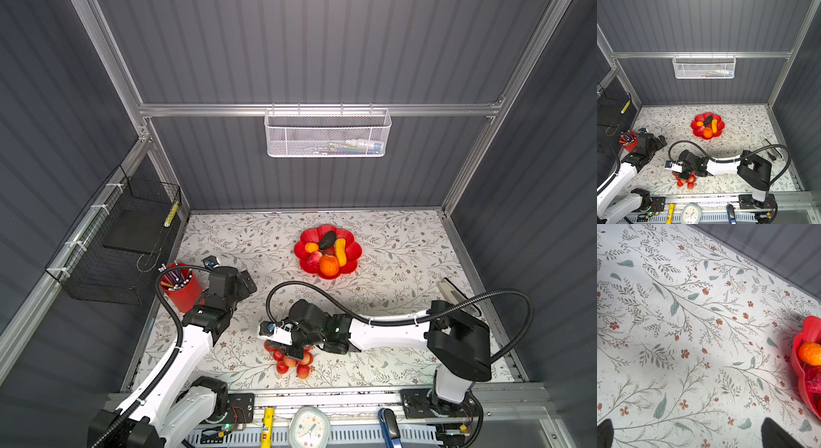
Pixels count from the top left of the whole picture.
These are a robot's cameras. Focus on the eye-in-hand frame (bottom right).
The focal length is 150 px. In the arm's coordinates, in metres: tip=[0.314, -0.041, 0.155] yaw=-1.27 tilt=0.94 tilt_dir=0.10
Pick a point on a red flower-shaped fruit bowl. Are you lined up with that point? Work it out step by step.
Red flower-shaped fruit bowl: at (815, 325)
Spot straight below the gripper: (658, 422)
Error right in the picture ≈ 0.332 m
Error up in the picture ≈ 0.179 m
Picture right, in the arm's axes = (cos(yaw), sin(yaw)) = (cos(-1.27), sin(-1.27)) = (0.296, -0.955)
Picture up, in the arm's axes = (-sin(yaw), cos(yaw)) = (0.955, 0.296)
Move = error right × picture right + error up × picture up = 0.332 × (0.296, -0.955) + 0.179 × (0.955, 0.296) = (0.269, -0.264) m
Goal = tip + move = (0.314, -0.041) + (0.269, -0.264) = (0.583, -0.305) m
Distance to move = √(0.269² + (-0.264)²) = 0.377 m
Lined up (within 0.02 m)? 0.377 ≥ 0.02, so no
